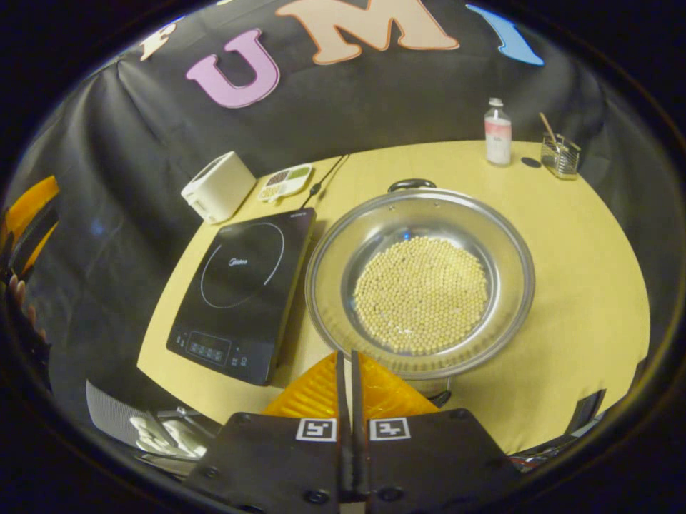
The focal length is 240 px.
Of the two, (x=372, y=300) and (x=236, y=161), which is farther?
(x=236, y=161)

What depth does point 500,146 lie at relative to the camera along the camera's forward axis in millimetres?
364

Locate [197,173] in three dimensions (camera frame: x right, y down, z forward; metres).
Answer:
(-0.481, -0.320, 0.604)

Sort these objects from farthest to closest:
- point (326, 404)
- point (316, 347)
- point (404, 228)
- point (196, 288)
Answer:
point (196, 288) → point (404, 228) → point (316, 347) → point (326, 404)

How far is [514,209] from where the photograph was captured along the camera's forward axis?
0.334m

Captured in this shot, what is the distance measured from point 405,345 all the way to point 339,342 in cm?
8.9

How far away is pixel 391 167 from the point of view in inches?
20.95

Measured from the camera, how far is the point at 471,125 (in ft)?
1.522

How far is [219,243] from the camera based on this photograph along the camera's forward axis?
451 mm

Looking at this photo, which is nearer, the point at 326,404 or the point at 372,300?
the point at 326,404

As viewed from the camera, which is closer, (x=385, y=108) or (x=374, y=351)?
(x=374, y=351)

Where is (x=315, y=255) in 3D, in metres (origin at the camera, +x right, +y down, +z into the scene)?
(-0.037, -0.003, 0.305)

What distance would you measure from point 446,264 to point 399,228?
0.307 feet

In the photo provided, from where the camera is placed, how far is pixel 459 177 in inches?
17.10

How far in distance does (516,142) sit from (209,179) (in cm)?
89.1

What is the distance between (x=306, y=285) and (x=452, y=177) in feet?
1.342

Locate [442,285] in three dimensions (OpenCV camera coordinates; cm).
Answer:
(13.9, 4.5, 29.6)

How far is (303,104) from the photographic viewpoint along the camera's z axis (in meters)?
0.485

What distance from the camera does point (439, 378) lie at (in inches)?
7.63

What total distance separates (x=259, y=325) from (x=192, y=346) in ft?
0.491

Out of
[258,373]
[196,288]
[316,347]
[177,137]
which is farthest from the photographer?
[177,137]

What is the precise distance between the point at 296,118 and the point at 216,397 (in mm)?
765

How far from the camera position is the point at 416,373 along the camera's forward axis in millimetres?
207
